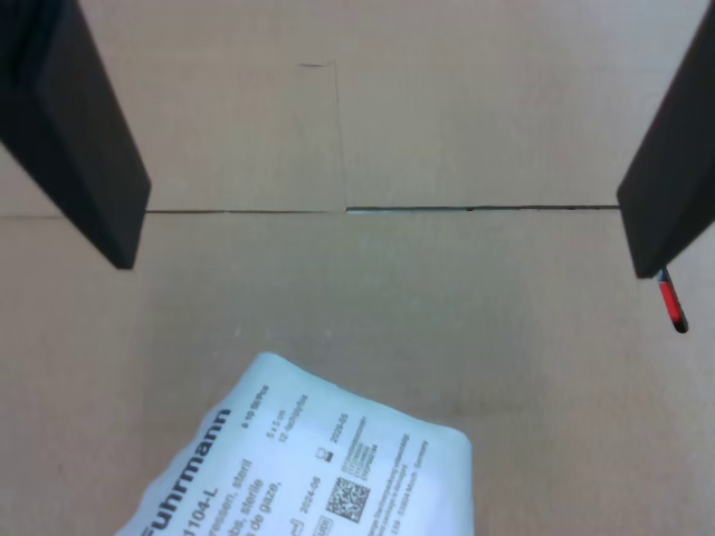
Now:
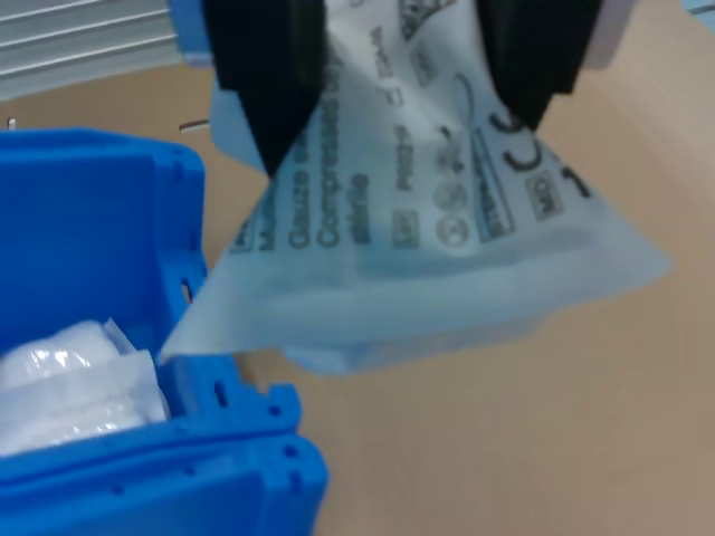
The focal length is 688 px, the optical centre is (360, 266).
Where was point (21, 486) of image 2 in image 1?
out of view
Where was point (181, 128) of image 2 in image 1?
out of view
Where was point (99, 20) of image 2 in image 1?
out of view
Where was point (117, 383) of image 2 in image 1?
out of view
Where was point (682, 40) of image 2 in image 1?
out of view
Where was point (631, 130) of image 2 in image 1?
out of view
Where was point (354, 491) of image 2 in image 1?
out of view
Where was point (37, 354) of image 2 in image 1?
out of view
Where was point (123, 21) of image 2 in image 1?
out of view
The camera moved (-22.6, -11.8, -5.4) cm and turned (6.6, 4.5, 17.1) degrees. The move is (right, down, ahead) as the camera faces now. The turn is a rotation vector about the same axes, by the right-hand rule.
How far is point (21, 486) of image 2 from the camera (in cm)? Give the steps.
In image 1: out of view, so can't triangulate
Estimated depth ≈ 18.3 cm
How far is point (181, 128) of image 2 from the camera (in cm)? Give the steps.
In image 1: out of view, so can't triangulate
Estimated depth ≈ 48.8 cm
